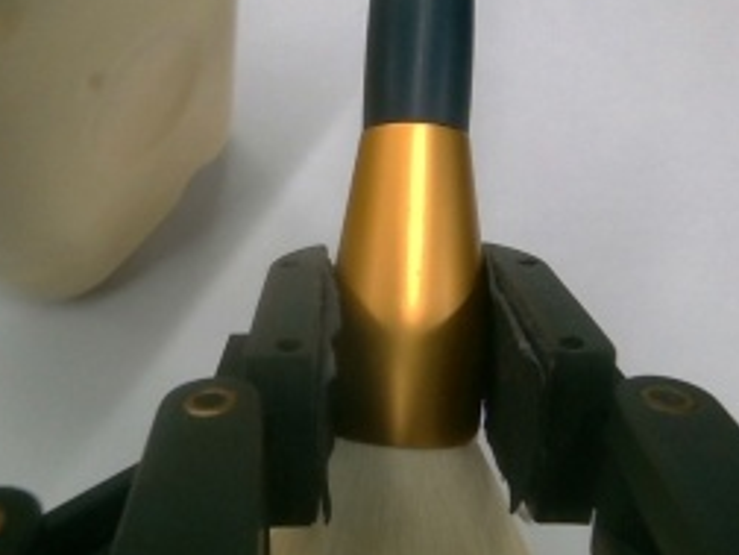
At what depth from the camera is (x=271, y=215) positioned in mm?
188

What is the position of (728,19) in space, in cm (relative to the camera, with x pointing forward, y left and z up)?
(25.9, -14.6, 10.5)

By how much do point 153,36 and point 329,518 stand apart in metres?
0.086

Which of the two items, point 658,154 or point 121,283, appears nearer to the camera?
point 121,283

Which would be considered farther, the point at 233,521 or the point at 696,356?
the point at 696,356

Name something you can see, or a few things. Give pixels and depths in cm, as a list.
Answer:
- cup [1,83]: 8.5 cm

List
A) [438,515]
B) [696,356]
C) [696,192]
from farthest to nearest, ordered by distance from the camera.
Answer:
[696,192] → [696,356] → [438,515]

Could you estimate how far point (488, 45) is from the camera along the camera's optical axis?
0.745 ft

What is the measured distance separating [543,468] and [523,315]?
0.018 meters

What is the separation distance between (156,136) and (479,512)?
0.335 feet

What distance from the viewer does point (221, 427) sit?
0.208ft

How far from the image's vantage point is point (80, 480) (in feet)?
0.505

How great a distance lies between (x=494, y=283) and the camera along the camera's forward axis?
86 mm

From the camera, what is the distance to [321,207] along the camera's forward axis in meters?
0.192

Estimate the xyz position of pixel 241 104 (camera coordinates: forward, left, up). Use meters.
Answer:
(0.198, 0.040, 0.055)

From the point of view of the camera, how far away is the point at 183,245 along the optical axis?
179 millimetres

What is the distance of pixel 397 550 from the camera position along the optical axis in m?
0.073

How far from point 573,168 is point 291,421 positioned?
6.90 inches
